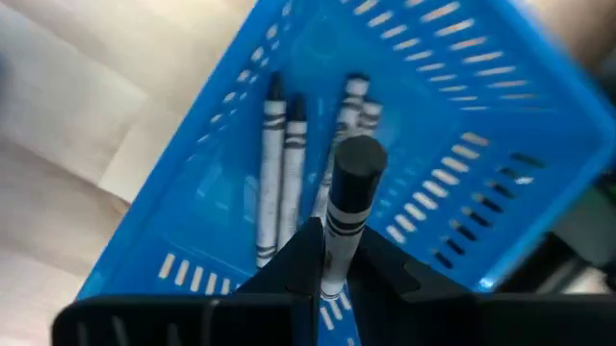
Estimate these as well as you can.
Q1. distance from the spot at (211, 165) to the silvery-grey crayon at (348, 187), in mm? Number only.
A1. 88

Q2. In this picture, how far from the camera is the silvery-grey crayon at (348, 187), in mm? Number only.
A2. 60

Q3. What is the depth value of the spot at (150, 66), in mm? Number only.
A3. 117

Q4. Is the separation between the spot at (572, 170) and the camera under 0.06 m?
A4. no

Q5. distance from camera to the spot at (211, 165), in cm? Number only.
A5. 13.3

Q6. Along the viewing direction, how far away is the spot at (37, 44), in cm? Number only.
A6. 10.8

